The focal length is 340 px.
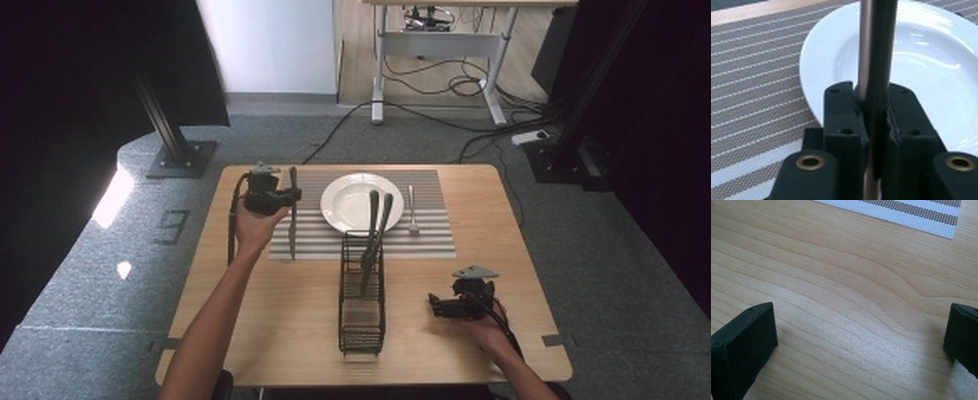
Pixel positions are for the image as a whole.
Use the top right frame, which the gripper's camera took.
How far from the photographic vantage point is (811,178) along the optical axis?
0.224ft

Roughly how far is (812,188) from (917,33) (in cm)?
30.5

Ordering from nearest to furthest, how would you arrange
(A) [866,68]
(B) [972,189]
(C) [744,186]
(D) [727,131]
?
(B) [972,189]
(A) [866,68]
(C) [744,186]
(D) [727,131]

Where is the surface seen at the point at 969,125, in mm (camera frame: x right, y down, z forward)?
(110, 23, 302)

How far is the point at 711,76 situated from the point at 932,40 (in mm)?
214

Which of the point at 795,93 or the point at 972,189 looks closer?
the point at 972,189

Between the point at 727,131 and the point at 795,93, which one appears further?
the point at 795,93

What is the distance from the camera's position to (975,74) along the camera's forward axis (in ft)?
1.086

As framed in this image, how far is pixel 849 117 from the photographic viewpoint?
3.44 inches

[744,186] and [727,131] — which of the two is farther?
[727,131]

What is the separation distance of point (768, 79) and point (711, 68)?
1.99 inches

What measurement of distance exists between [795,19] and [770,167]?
17.3 cm

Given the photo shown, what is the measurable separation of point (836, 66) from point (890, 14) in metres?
0.213

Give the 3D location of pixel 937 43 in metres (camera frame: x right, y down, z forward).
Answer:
(0.094, -0.057, 0.348)

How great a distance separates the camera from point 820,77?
10.84 inches

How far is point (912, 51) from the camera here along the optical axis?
1.139 ft

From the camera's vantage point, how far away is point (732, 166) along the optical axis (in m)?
0.249

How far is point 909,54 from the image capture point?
0.346m

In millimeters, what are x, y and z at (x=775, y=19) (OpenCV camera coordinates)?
(-72, -83, 357)

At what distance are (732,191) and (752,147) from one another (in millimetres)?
38

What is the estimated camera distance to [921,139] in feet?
0.258

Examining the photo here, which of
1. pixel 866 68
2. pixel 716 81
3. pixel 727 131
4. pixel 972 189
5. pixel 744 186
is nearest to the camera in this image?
pixel 972 189

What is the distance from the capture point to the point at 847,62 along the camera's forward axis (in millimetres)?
312
